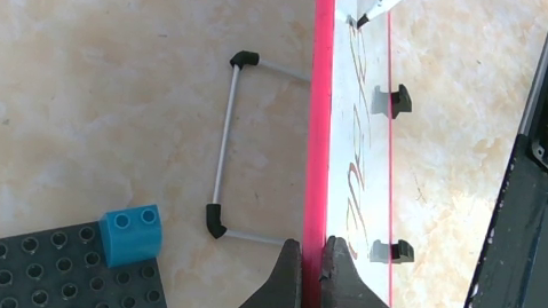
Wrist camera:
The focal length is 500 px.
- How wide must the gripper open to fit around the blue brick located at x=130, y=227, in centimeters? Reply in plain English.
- About 3.4 cm, judging by the image.
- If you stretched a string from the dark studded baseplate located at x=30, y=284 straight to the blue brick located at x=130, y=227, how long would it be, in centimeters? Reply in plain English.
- Around 6.7 cm.
